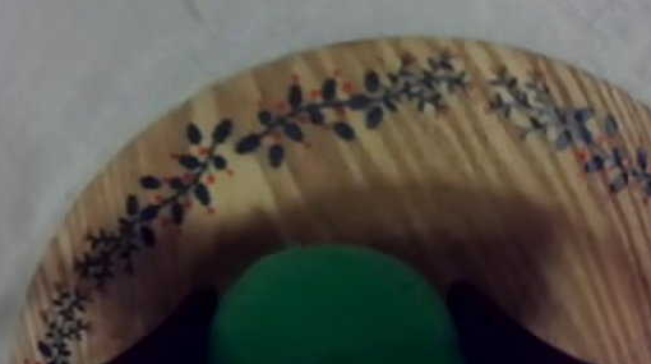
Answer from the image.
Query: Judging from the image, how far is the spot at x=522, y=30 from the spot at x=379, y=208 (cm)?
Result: Somewhere around 9 centimeters.
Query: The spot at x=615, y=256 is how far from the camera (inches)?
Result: The depth is 6 inches.
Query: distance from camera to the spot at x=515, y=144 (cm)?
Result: Around 16 centimeters.
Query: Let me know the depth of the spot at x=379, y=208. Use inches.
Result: 6 inches, roughly.
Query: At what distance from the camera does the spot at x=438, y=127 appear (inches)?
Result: 6 inches or so.
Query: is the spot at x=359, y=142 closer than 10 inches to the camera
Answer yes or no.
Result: yes
